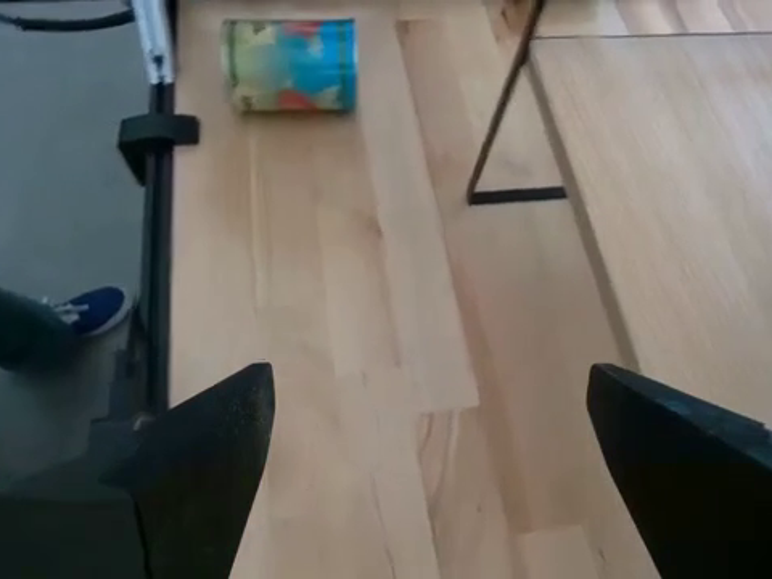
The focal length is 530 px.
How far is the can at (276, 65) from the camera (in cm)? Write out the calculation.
Physical size ≈ 10.2 cm
Opposite edges: (222, 65), (356, 65)
Apparent size = 356 − 222 = 134 px
Distance from the camera = focal length × physical size ÷ apparent size = 530 × 10.2 ÷ 134 = 40.3 cm
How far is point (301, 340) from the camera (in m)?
0.349
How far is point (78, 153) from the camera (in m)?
1.415
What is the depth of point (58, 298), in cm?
123.7
